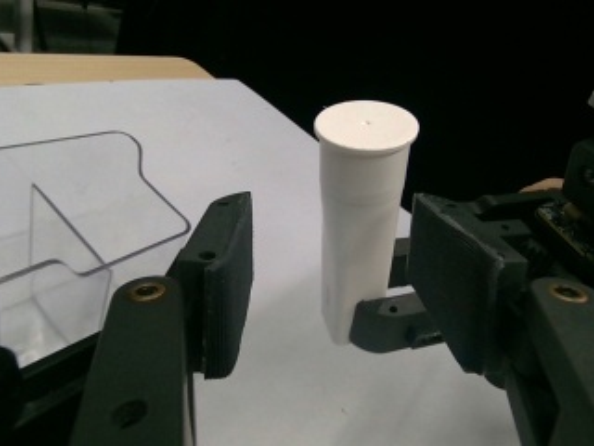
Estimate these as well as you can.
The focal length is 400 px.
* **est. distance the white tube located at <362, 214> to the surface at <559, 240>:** 10cm
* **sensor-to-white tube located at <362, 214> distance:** 12cm
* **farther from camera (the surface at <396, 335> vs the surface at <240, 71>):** the surface at <240, 71>
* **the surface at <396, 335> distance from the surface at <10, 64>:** 47cm
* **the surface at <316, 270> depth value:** 34cm
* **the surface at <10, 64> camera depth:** 41cm
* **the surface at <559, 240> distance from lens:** 17cm
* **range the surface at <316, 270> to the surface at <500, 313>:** 27cm
